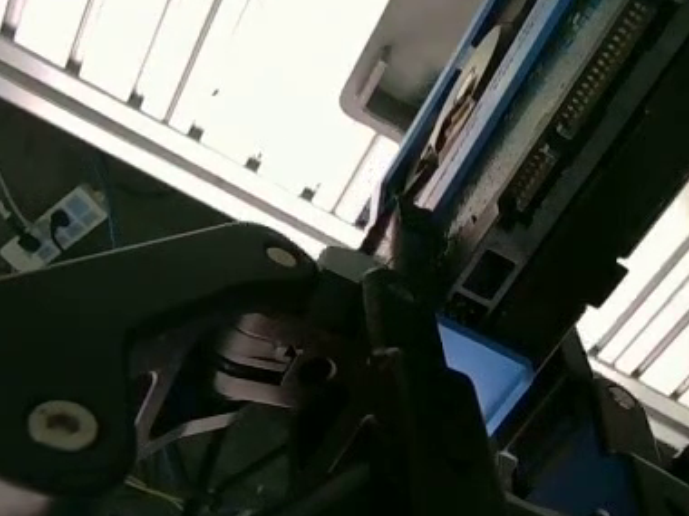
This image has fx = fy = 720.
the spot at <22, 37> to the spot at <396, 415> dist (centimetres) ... 45.3
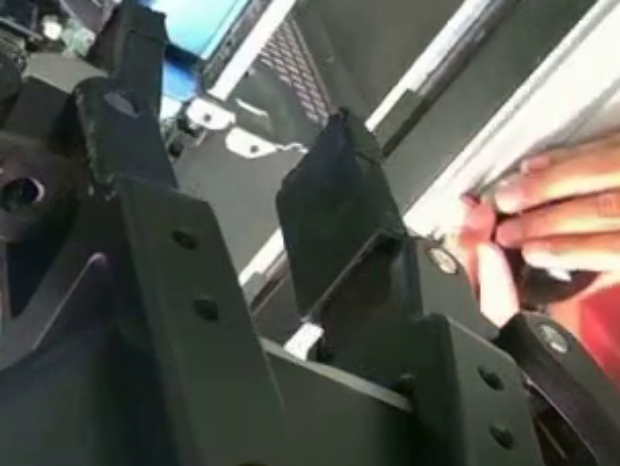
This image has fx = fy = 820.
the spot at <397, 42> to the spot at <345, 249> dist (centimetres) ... 16.2
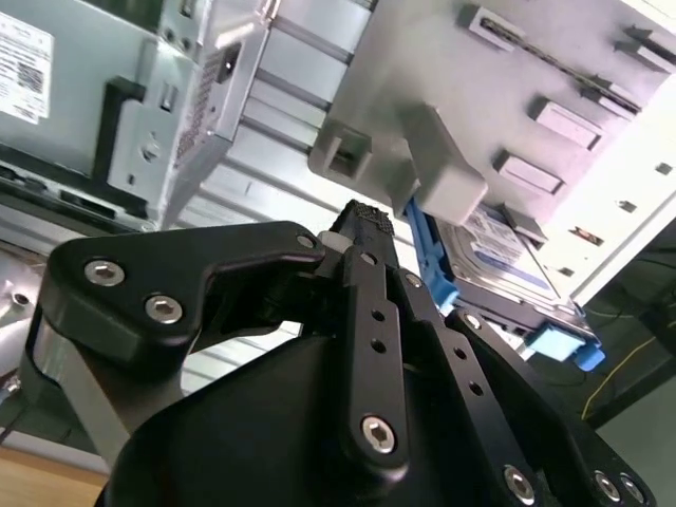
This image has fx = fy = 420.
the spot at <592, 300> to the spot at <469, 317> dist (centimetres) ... 156.5
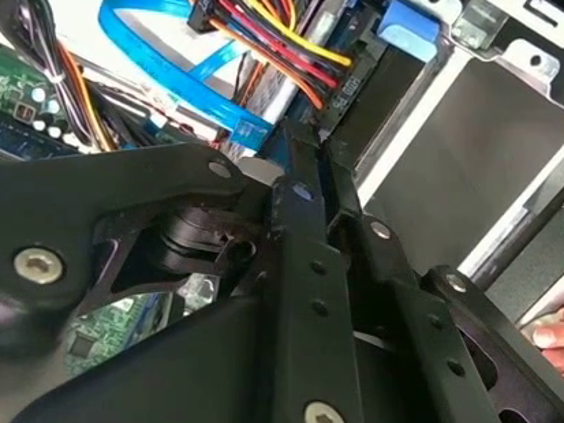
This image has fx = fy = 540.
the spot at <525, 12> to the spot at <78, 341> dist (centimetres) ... 36.6
